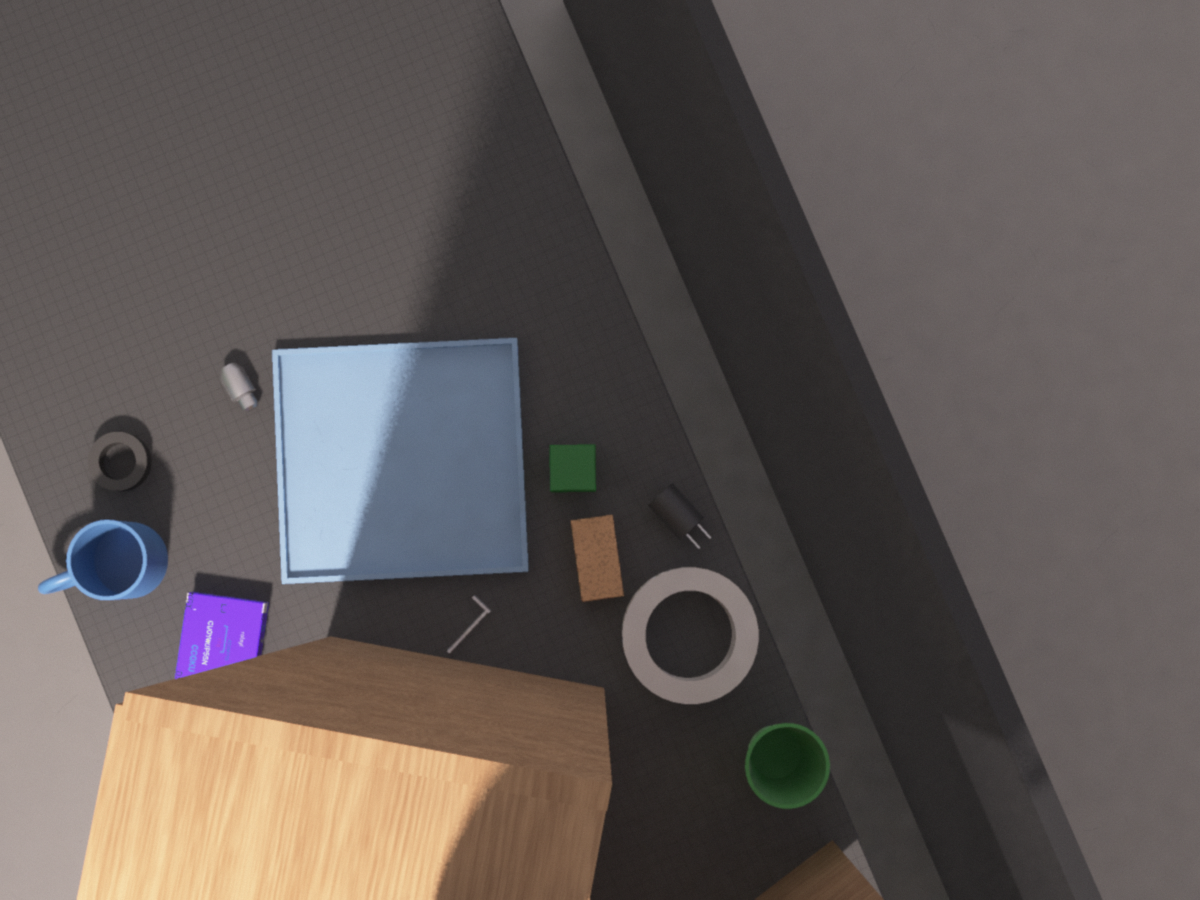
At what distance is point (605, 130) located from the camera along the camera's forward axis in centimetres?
258.9

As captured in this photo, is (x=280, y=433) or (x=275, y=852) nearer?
(x=275, y=852)

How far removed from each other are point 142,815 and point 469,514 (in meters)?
0.774

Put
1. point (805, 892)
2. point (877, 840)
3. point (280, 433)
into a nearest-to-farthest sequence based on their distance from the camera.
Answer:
point (805, 892), point (280, 433), point (877, 840)

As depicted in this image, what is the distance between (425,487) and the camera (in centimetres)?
171.9

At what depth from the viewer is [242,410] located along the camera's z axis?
1711mm

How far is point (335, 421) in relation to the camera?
1.722 m

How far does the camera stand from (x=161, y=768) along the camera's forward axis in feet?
3.160

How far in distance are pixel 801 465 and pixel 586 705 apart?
0.759 m

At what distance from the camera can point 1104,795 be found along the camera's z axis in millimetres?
2542

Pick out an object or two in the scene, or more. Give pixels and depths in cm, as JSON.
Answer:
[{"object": "mug", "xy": [112, 561], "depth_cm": 171.4}, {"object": "block", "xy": [572, 468], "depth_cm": 168.5}]

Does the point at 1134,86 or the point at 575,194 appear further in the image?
the point at 1134,86

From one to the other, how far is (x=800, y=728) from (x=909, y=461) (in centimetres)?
23.3

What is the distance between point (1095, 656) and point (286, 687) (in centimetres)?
162.6

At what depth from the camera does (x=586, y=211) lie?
5.698ft

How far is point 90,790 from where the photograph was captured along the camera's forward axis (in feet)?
8.329

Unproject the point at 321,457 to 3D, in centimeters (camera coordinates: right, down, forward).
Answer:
(-24.0, 0.6, 172.1)

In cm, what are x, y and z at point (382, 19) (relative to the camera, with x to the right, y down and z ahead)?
(-19.1, -37.7, 174.6)
